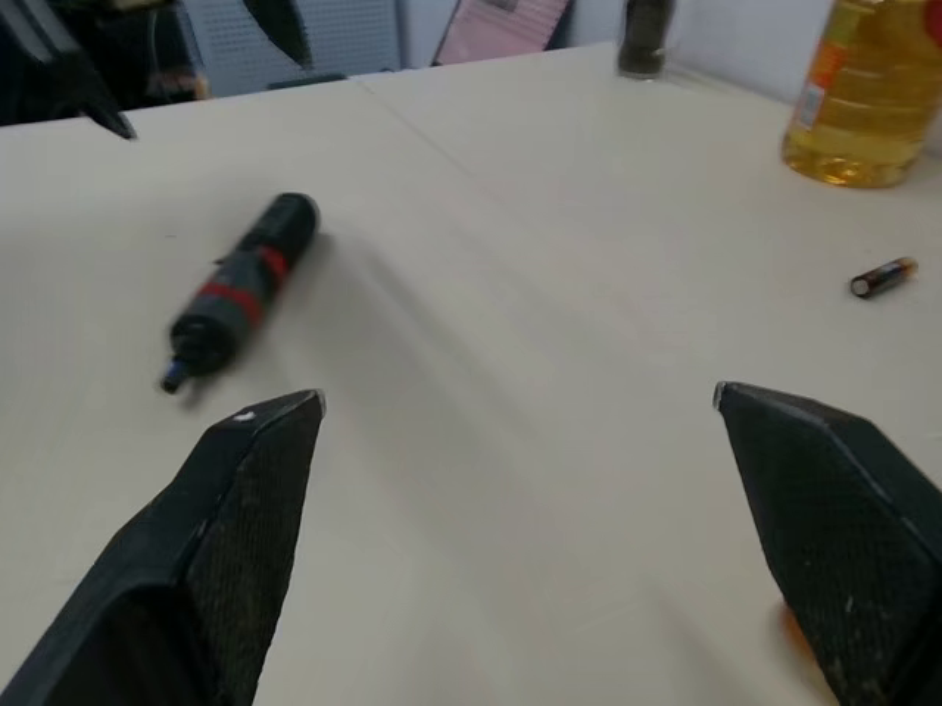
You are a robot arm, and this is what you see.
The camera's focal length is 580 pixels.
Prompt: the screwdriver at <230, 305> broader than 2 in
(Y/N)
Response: N.

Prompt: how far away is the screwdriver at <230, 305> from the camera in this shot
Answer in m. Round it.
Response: 0.30 m.

